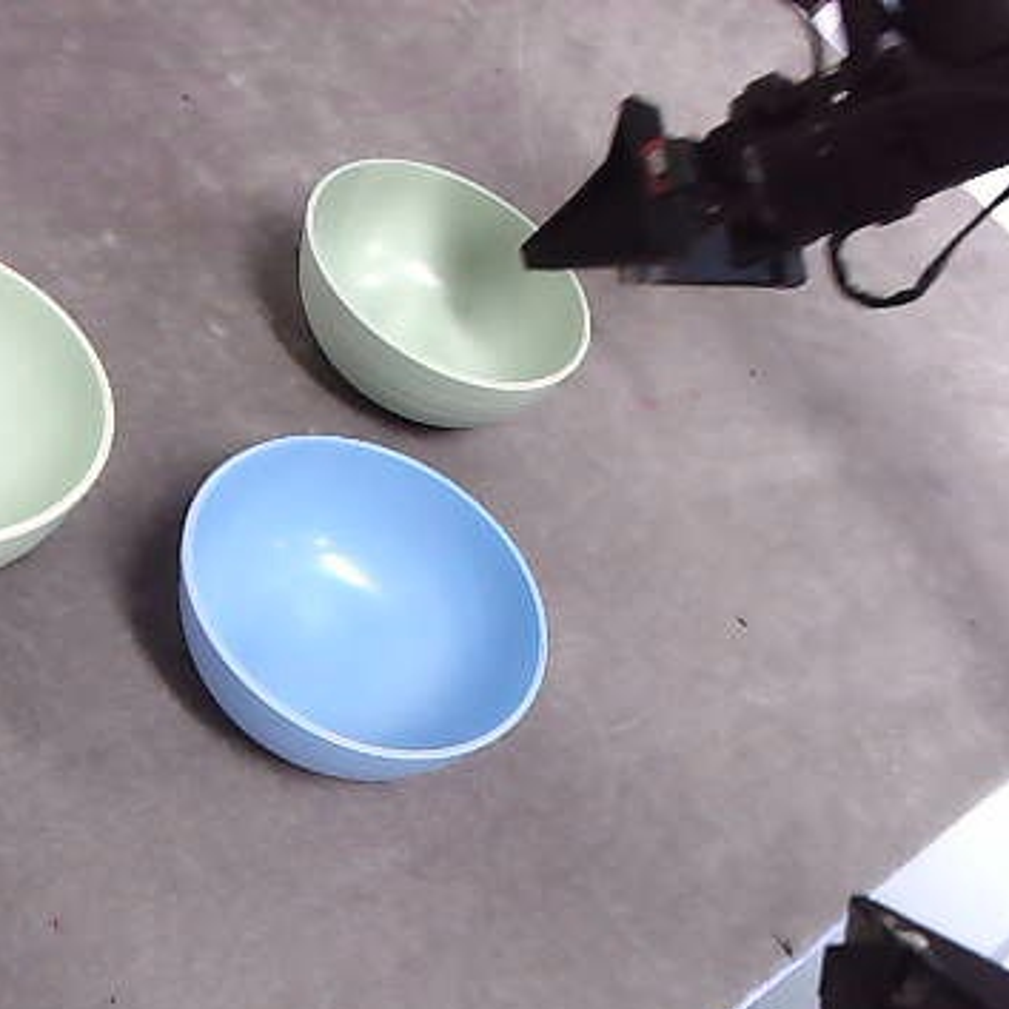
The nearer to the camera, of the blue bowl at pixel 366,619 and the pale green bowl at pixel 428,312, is the blue bowl.
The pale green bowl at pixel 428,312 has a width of 14.1 cm.
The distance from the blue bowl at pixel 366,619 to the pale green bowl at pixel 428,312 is 20.2 cm.
